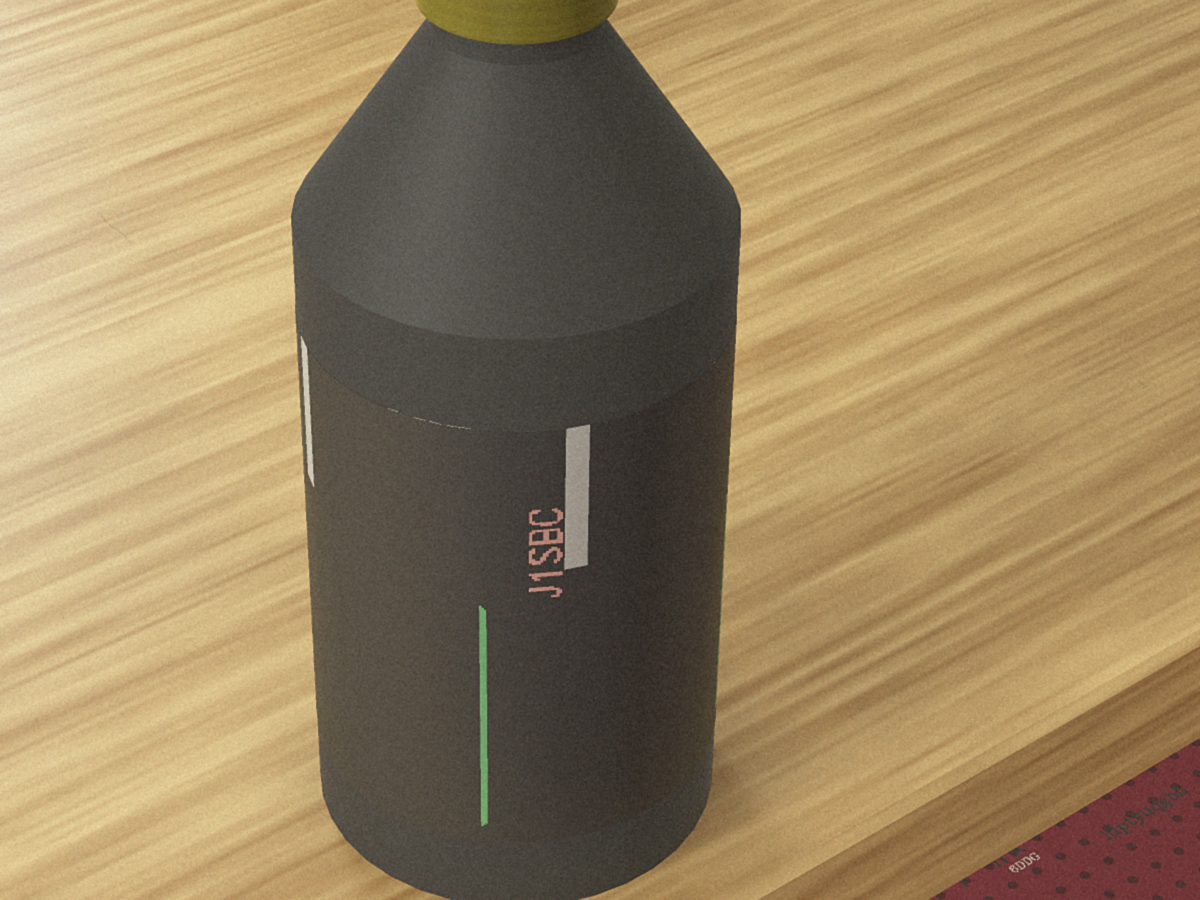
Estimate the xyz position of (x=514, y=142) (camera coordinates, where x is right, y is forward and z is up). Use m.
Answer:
(-0.012, 0.431, 0.044)

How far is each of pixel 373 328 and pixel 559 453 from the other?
0.03 m

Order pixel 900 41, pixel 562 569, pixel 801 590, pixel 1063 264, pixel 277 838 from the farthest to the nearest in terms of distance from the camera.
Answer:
pixel 900 41, pixel 1063 264, pixel 801 590, pixel 277 838, pixel 562 569

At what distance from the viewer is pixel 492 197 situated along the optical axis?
431mm

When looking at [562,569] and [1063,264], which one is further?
[1063,264]

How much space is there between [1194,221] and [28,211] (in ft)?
0.87

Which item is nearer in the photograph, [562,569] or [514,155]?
[514,155]

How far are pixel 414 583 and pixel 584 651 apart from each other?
0.096 ft

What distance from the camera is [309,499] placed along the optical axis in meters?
0.48

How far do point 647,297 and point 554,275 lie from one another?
1.5 centimetres

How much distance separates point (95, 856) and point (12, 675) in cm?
5.1

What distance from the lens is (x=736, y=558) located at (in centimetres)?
57.8

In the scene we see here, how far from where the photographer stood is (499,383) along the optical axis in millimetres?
437

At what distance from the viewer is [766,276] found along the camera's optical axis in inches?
25.88

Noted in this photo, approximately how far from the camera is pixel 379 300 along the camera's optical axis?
437 mm

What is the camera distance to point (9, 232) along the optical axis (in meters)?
0.67

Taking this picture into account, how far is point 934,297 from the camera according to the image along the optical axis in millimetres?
652

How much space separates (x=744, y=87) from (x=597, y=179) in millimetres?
296

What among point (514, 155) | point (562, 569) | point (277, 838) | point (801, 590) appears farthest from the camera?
point (801, 590)

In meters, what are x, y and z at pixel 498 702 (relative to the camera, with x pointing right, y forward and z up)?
(-0.016, 0.474, -0.040)

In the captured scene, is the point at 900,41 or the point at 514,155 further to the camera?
the point at 900,41

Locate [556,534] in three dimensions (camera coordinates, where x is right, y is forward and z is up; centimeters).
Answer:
(-0.7, 45.5, -1.3)

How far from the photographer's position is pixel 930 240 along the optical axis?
67.0cm
